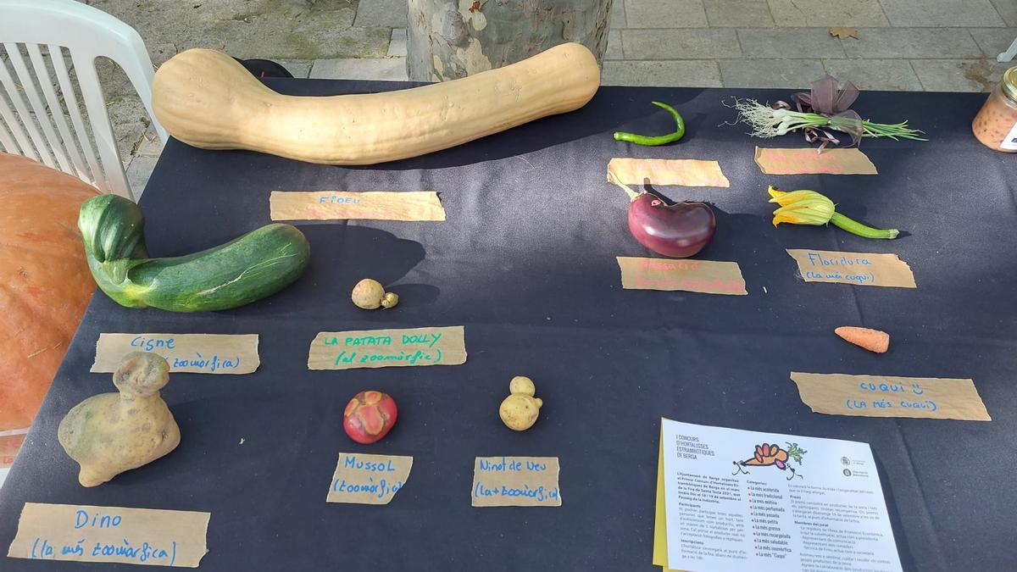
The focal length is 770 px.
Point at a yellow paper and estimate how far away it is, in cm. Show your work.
Position in the image: (111, 535)
Endpoints: (17, 531), (204, 537)
Apparent span = sqrt((204 - 17)^2 + (537 - 531)^2) = 187 px
Actual span: about 17.9 cm
Distance = focal length * actual span / apparent span = 770 * 17.9 / 187 = 73.7 cm
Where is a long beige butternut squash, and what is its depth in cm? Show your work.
Position in the image: (363, 119)
Endpoints: (158, 116), (595, 91)
Apparent span = sqrt((595 - 158)^2 + (116 - 91)^2) = 438 px
Actual span: about 58.7 cm
Distance = focal length * actual span / apparent span = 770 * 58.7 / 438 = 103.2 cm
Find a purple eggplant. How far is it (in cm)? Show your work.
Position in the image: (667, 222)
Endpoints: (607, 179), (708, 242)
Apparent span = sqrt((708 - 607)^2 + (242 - 179)^2) = 119 px
Actual span: about 14.6 cm
Distance = focal length * actual span / apparent span = 770 * 14.6 / 119 = 94.5 cm
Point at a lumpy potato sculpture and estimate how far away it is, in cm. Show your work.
Position in the image: (122, 423)
Endpoints: (77, 480), (169, 364)
Apparent span = sqrt((169 - 77)^2 + (480 - 364)^2) = 148 px
Actual span: about 14.1 cm
Distance = focal length * actual span / apparent span = 770 * 14.1 / 148 = 73.4 cm
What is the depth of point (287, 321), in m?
0.892
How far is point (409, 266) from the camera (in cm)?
95.6
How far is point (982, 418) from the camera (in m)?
0.820
